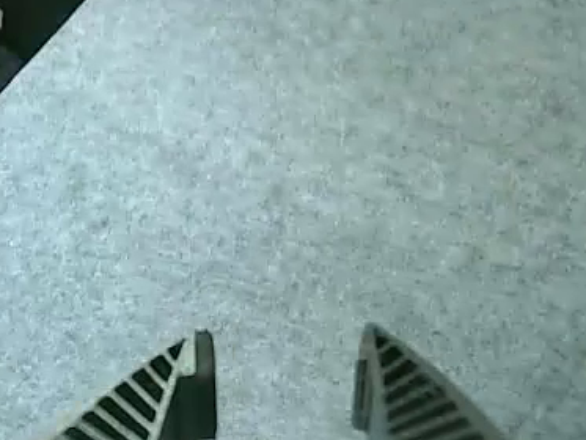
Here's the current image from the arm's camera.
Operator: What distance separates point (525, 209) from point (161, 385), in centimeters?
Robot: Roughly 28.1 centimeters.
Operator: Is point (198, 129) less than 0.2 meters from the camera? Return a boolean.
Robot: False
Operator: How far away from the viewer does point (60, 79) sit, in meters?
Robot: Estimated at 0.461 meters.
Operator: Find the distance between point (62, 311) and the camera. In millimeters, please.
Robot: I'd estimate 381 millimeters.
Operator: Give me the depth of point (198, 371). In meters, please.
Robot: Around 0.122 meters.
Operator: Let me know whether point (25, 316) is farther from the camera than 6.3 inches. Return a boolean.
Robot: True
